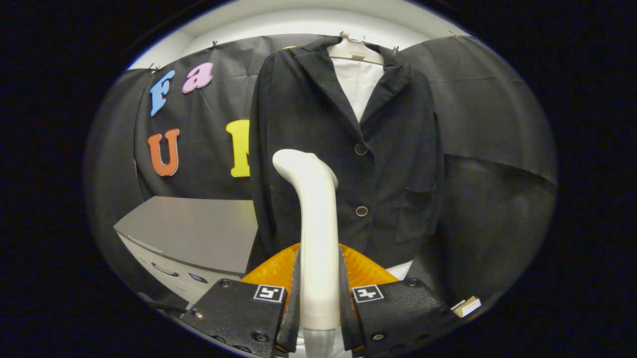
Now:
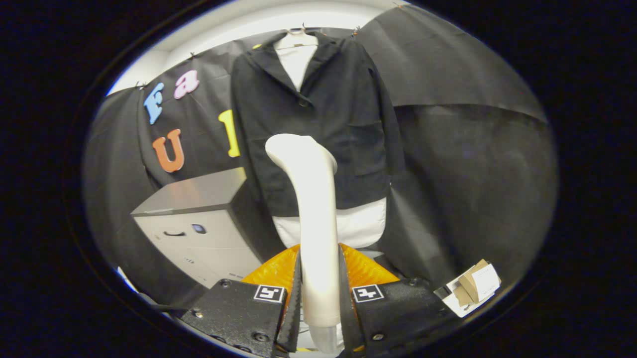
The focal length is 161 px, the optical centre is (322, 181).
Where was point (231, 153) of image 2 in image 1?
[234, 172]
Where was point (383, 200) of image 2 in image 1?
[408, 264]
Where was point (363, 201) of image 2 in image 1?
[391, 265]
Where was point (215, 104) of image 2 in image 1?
[225, 109]
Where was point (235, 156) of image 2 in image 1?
[238, 176]
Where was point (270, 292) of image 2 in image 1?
on the gripper
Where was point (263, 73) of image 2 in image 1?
[310, 86]
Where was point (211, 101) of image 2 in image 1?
[221, 104]
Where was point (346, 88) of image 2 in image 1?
[412, 138]
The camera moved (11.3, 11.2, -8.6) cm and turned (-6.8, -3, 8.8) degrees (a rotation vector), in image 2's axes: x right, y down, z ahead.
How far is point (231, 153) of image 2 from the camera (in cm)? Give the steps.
In image 1: (234, 172)
Lens distortion: too large to triangulate
Depth: about 78.5 cm
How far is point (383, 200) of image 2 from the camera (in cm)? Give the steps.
In image 1: (408, 264)
Lens distortion: too large to triangulate
Depth: about 43.2 cm
